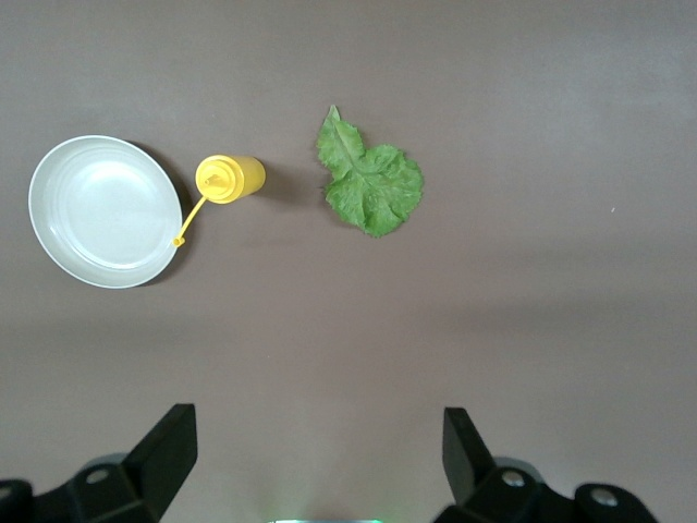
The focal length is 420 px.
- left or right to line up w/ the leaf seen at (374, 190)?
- Right
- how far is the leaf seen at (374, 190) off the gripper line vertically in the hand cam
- 0.109 m up
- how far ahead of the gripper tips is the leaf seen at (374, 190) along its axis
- ~0.393 m
